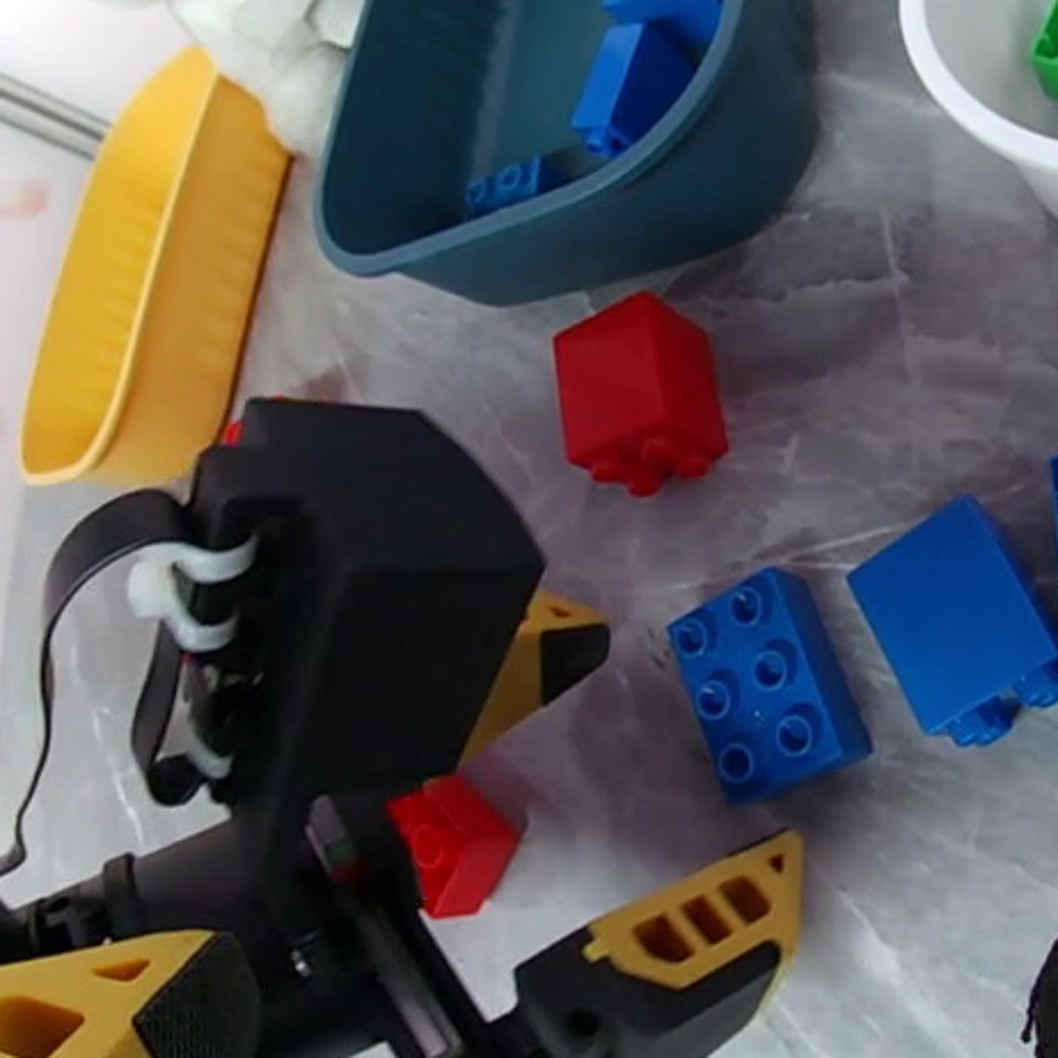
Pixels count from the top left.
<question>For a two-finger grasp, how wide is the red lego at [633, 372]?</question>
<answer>My estimate is 1.7 inches.</answer>
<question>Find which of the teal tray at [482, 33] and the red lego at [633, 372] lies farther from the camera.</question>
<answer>The teal tray is the more distant one.</answer>
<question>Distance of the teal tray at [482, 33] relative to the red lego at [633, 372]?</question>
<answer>Just about 7.9 inches.</answer>
